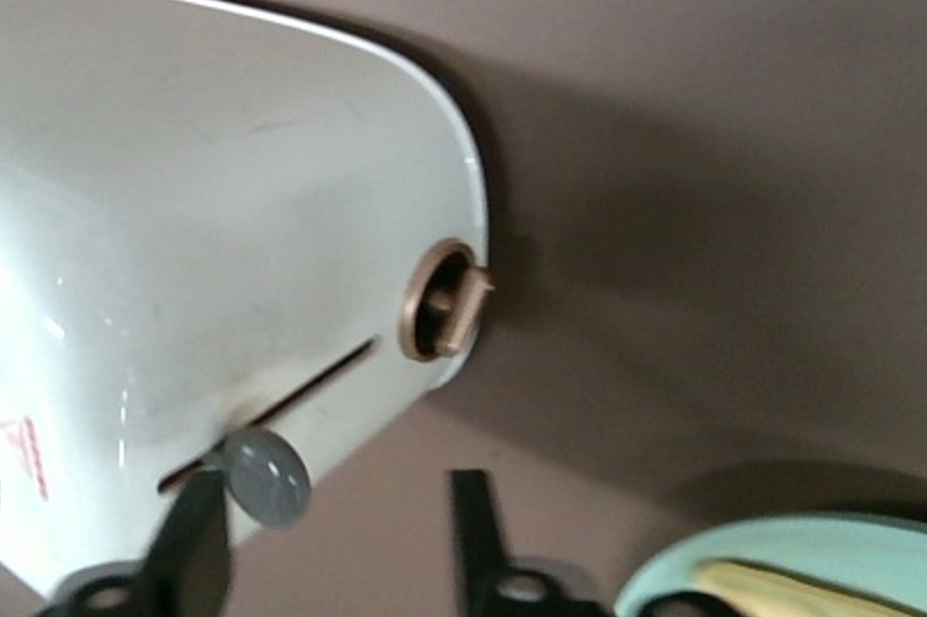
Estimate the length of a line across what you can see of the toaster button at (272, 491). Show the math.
Actual size ≈ 2.4 cm
Edge pixels: (242, 430), (290, 526)
Size in pixels = √((290 - 242)² + (526 - 430)²) = 107 px
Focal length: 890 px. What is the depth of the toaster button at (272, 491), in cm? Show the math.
Distance from the camera = focal length · actual size / size in pixels = 890 · 2.4 / 107 = 20.0 cm
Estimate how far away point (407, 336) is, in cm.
26.4
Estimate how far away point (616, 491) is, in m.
0.31
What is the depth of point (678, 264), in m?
0.27
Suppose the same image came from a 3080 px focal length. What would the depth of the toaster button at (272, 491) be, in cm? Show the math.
Distance from the camera = focal length · actual size / size in pixels = 3080 · 2.4 / 107 = 69.1 cm
